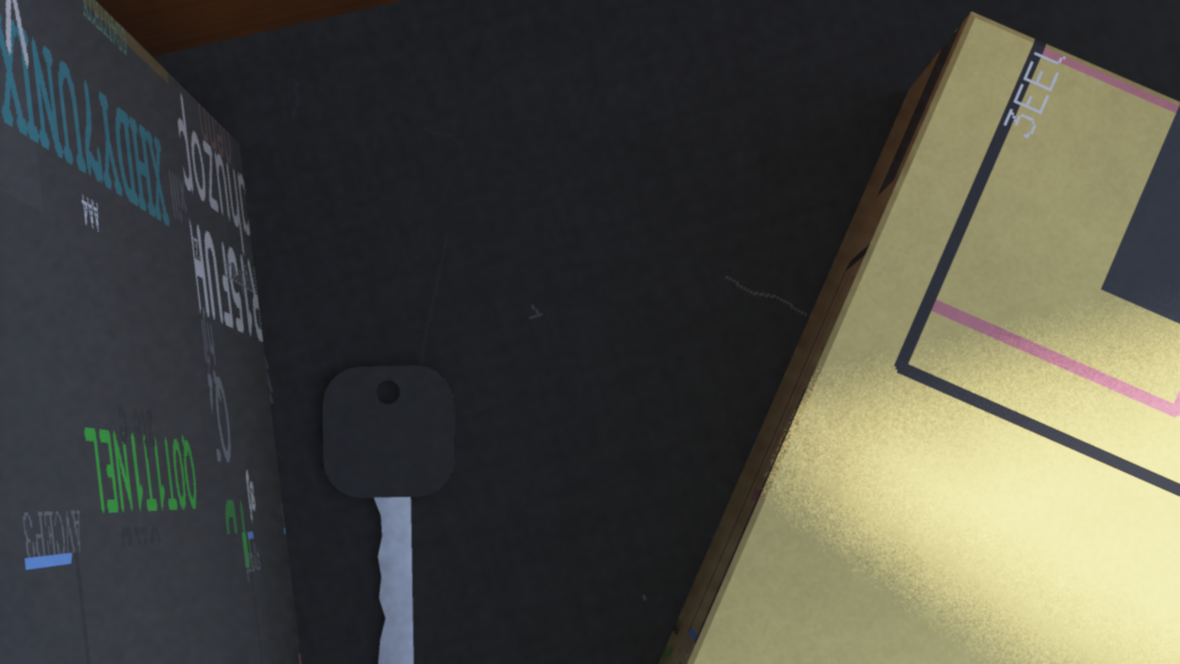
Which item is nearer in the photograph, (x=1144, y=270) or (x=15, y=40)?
(x=15, y=40)

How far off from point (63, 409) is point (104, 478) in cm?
1.8

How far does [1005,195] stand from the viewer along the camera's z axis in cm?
32.6

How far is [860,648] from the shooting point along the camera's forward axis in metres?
0.32

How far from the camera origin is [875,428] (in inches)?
12.74

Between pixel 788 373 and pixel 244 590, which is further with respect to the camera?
pixel 788 373

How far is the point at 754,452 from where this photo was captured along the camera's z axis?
0.38 metres

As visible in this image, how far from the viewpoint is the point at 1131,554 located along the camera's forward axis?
0.32m

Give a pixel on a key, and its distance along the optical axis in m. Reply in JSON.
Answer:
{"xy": [391, 470], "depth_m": 0.386}

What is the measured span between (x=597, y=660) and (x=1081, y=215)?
0.12 metres

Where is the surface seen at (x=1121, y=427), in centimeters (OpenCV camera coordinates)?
(7.5, 1.3, 32.4)

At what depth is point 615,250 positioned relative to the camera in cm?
39.2

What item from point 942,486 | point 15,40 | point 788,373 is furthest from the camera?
point 788,373

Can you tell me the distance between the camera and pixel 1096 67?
1.075 ft

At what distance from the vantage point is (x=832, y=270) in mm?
384

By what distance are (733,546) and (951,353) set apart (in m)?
0.04

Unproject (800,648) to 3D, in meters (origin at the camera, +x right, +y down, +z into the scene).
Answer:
(0.029, 0.044, 0.322)
